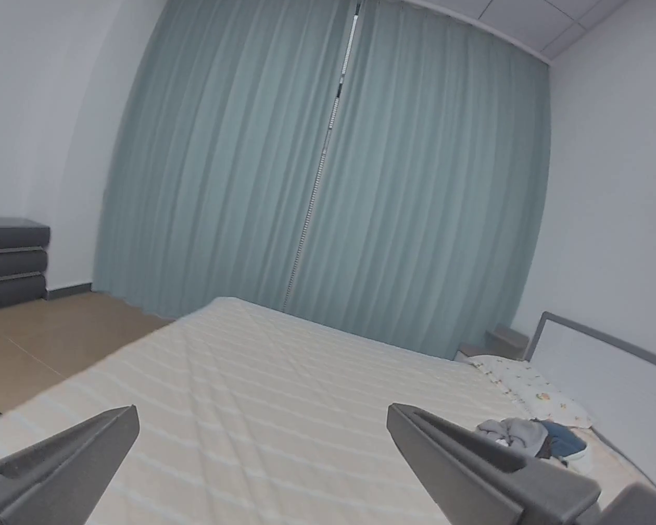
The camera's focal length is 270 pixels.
<question>Give me the direct distance from the spot at pixel [303, 120] to the spot at pixel [241, 183].
(A) 0.60 m
(B) 1.90 m
(C) 1.07 m
(D) 0.34 m</question>
<answer>A</answer>
<question>distance from camera to the spot at pixel [438, 182]?
(A) 1.79 m
(B) 6.16 m
(C) 3.32 m
(D) 0.97 m</question>
<answer>A</answer>
<question>Camera-to-spot at pixel [162, 287] range?
(A) 3.45 m
(B) 6.75 m
(C) 1.76 m</question>
<answer>C</answer>
